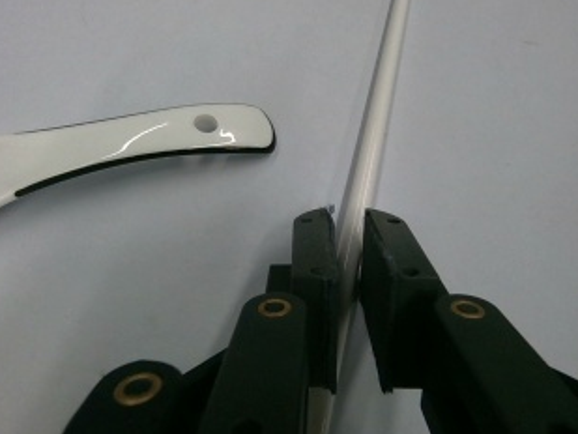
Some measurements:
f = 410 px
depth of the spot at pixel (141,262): 11.4cm.
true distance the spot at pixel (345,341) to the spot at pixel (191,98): 9.1cm.
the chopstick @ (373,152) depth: 12.8cm.
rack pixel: Not in view.
